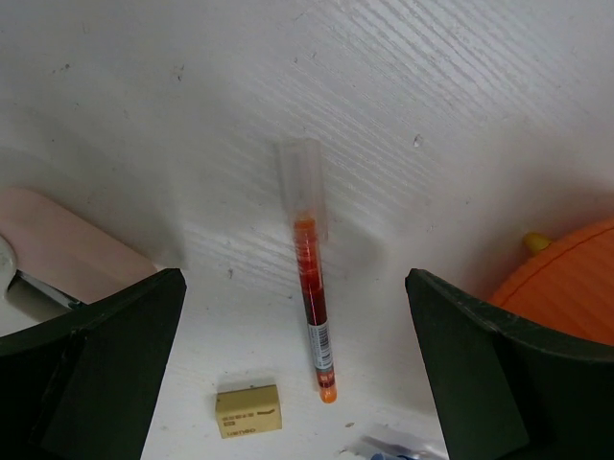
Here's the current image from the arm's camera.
The separation between the fingertips and the tan cube measures 86 mm.
Laterally, the pen at [299, 155] lies away from the gripper tips by 2 mm to the right.
The range from the camera to the pen at [299, 155] is 139 mm.
